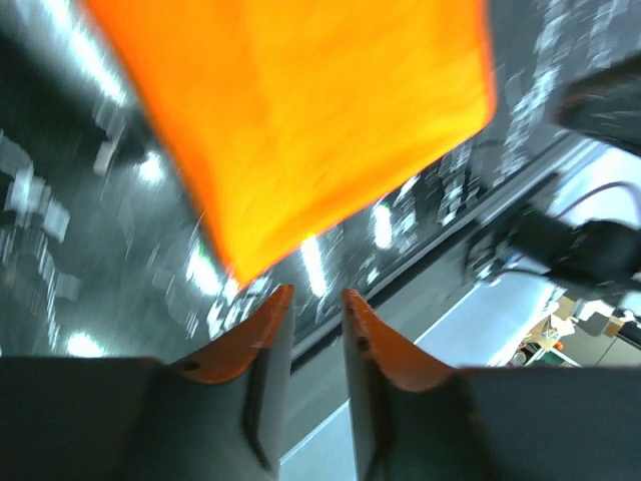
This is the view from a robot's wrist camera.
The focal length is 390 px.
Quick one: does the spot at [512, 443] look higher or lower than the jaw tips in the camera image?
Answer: lower
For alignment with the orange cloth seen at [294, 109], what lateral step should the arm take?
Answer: left by 1.2 cm
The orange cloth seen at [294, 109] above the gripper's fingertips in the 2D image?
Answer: yes
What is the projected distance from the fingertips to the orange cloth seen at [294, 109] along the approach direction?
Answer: 8.7 cm
